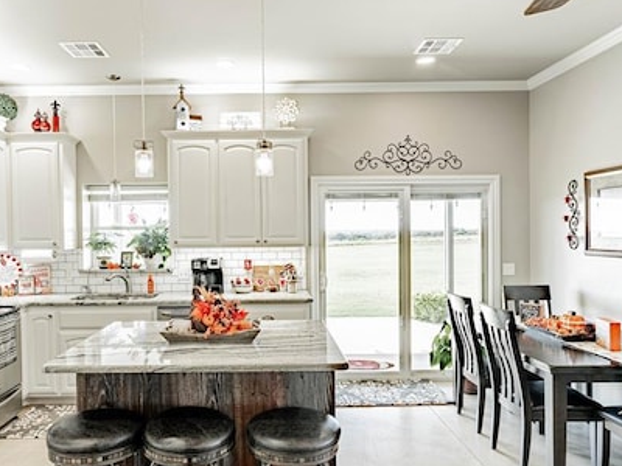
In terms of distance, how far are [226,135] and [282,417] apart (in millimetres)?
3108

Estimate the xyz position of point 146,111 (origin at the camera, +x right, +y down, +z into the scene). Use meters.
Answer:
(-1.65, -1.22, 5.09)

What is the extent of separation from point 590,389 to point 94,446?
3.69m

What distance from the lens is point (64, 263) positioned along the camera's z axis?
5026 millimetres

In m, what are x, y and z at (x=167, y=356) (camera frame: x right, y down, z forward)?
(-0.68, 0.58, 2.38)

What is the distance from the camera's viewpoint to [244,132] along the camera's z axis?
482 centimetres

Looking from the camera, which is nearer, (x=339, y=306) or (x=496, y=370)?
(x=496, y=370)

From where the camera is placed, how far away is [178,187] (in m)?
4.82

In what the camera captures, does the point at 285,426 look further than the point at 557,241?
No

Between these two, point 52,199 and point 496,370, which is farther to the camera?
point 52,199

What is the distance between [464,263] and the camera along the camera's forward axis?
17.9ft

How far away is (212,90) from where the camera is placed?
5.12m

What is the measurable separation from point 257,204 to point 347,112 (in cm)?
131

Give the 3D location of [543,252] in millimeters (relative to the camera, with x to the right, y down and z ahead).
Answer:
(2201, 189, 5170)

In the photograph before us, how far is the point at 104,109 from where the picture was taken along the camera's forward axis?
16.5 feet

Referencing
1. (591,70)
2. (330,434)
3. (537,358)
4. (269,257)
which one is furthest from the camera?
(269,257)

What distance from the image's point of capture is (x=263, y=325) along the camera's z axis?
331cm

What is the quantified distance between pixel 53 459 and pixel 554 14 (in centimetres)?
400

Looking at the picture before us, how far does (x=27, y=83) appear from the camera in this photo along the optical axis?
4.79m

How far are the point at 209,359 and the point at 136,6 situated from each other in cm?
233

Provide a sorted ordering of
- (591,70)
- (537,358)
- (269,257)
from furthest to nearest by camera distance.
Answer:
(269,257)
(591,70)
(537,358)

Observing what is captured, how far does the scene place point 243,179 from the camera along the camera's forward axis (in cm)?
487

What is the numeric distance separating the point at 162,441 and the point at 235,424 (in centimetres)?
52
